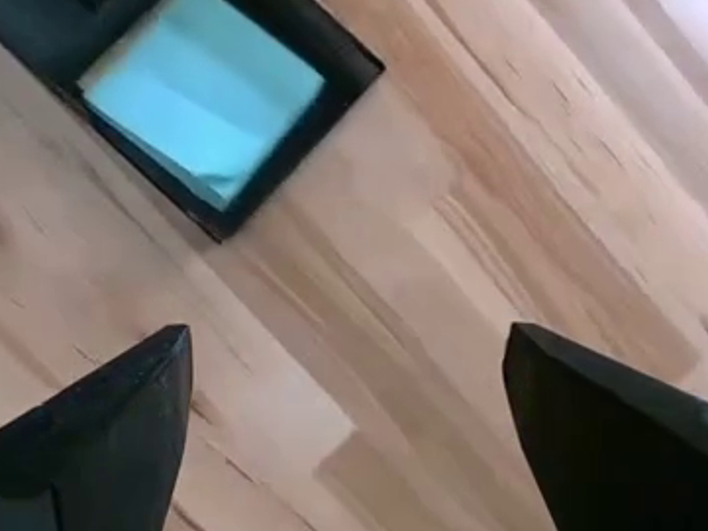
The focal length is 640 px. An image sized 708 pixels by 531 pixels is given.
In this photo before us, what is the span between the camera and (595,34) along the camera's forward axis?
1.173 ft

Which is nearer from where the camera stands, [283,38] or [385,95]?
[283,38]

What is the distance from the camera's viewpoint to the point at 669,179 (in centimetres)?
36.9

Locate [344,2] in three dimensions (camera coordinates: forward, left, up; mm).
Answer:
(322, 5, 135)

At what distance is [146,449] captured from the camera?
80 millimetres

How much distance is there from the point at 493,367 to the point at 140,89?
22.4 centimetres

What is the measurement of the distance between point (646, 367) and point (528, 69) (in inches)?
6.90

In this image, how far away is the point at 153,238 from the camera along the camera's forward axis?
30.0cm

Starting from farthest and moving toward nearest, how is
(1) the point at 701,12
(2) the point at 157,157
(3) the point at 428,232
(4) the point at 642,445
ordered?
1. (1) the point at 701,12
2. (3) the point at 428,232
3. (2) the point at 157,157
4. (4) the point at 642,445

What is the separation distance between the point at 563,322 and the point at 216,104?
0.704ft

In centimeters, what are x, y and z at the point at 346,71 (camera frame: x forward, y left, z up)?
(30.1, 0.4, 9.3)

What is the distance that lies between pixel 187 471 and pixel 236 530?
3.8 centimetres

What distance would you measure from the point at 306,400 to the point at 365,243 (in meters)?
0.084

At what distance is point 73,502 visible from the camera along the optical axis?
60 mm

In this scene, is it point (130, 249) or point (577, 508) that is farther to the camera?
point (130, 249)

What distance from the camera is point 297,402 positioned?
1.044 feet

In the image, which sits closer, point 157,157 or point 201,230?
point 157,157

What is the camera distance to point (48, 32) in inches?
10.98

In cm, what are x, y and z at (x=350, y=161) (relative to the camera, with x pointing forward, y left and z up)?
(32.4, 0.3, 5.3)

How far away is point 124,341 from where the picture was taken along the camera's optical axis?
29.7cm

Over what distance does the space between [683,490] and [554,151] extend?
30.5 cm

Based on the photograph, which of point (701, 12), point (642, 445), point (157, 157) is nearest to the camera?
point (642, 445)

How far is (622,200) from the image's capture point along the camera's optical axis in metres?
0.362
